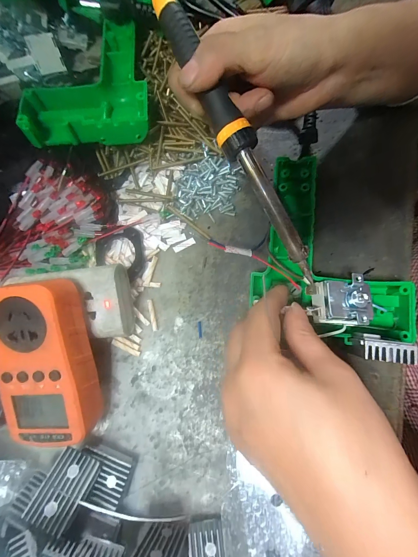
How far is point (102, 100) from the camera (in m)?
0.245
